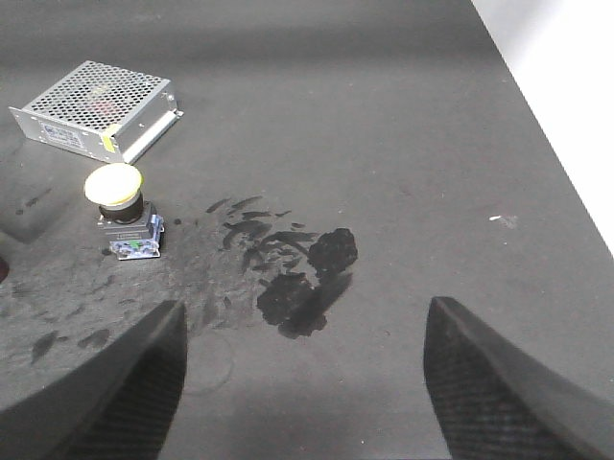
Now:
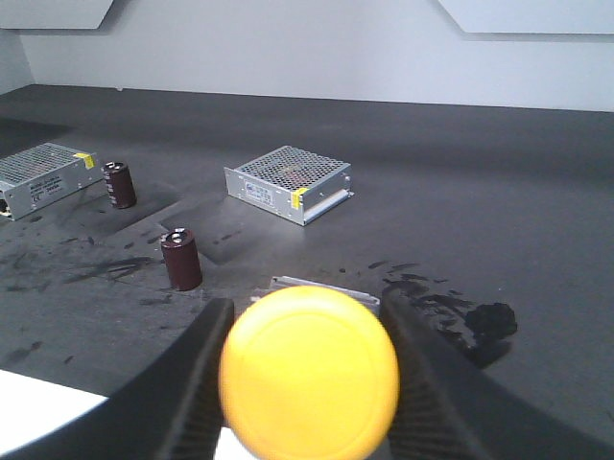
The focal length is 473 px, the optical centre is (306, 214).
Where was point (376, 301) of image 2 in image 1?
[218, 254]
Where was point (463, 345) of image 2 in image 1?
[307, 287]
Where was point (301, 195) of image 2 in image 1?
[113, 137]
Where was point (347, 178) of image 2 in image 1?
[171, 97]
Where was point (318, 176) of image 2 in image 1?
[131, 104]
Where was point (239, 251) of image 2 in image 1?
[51, 219]
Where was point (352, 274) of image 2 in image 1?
[189, 225]
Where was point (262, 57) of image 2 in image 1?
out of view
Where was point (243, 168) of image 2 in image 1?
[36, 103]
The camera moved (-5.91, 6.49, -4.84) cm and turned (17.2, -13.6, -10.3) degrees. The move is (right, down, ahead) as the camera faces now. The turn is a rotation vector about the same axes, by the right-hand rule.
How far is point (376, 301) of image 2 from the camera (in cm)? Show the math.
Same point in image 1: (218, 254)
Lens distortion: small
Corrected for the turn = (218, 254) rotated by (-17.2, 13.6, 10.3) degrees = (310, 396)
Parallax in y = 396 − 301 = 95 px
Pixels from centre = 396 − 214 = 182 px
Depth = (focal length × move down − pixels from centre × move ahead) ÷ parallax = (473 × 6.49 − 182 × (-4.84)) ÷ 95 = (3069.77 − (-880.88)) ÷ 95 = 3950.65 ÷ 95 = 41.6 cm
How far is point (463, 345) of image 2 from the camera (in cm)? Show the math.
Same point in image 1: (307, 287)
Lens distortion: small
Corrected for the turn = (307, 287) rotated by (-17.2, 13.6, 10.3) degrees = (399, 458)
Parallax in y = 458 − 345 = 113 px
Pixels from centre = 458 − 214 = 244 px
Depth = (focal length × move down − pixels from centre × move ahead) ÷ parallax = (473 × 6.49 − 244 × (-4.84)) ÷ 113 = (3069.77 − (-1180.96)) ÷ 113 = 4250.73 ÷ 113 = 37.6 cm
